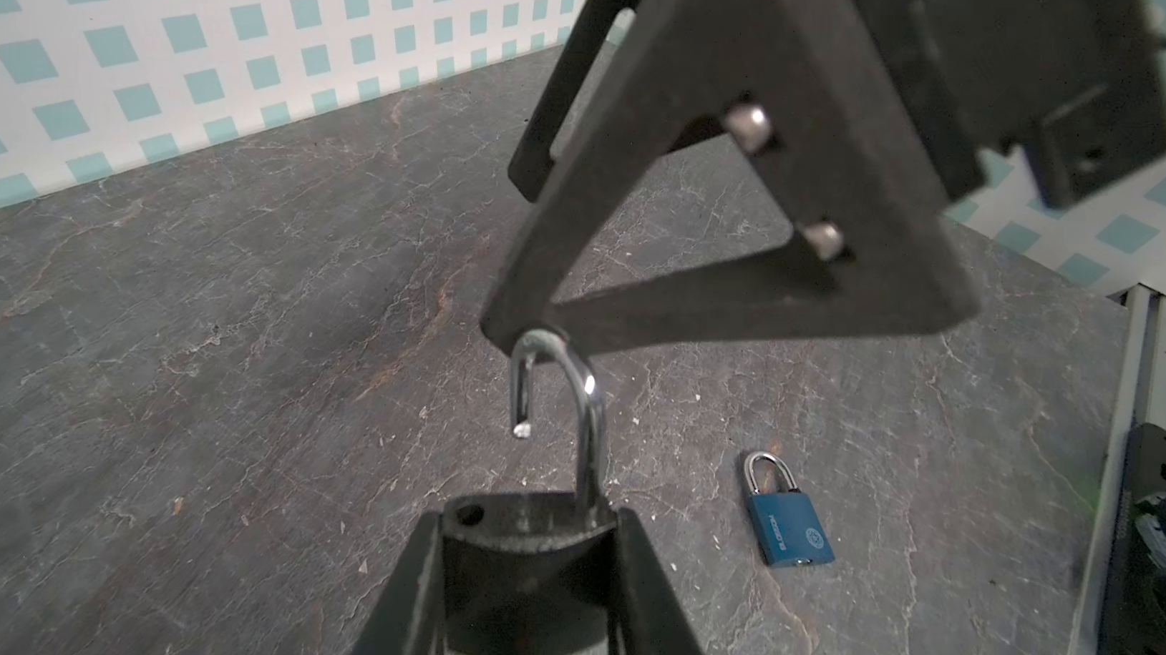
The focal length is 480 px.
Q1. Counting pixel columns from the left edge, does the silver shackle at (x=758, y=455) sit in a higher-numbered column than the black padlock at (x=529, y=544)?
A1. yes

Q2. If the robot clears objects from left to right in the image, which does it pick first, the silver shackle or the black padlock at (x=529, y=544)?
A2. the black padlock

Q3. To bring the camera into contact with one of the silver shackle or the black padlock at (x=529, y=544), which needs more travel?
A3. the silver shackle

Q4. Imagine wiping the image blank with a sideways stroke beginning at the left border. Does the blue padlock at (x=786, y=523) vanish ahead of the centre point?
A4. no

